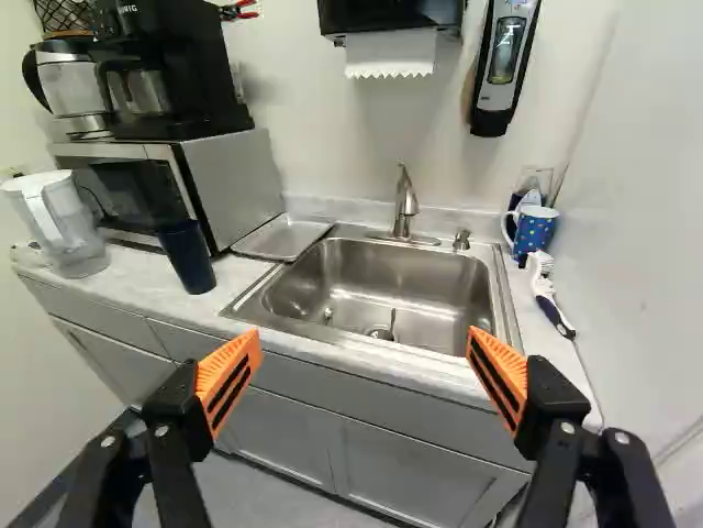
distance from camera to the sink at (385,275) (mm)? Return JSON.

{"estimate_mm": 901}

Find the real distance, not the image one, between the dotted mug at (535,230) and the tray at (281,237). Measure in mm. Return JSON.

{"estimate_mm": 765}

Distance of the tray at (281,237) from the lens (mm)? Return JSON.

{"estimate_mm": 908}

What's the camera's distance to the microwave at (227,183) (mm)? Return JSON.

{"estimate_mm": 745}

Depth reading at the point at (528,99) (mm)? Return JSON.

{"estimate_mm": 663}

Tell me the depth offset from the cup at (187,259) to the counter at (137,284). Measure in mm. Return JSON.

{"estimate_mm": 102}

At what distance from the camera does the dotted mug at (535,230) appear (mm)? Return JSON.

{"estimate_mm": 672}

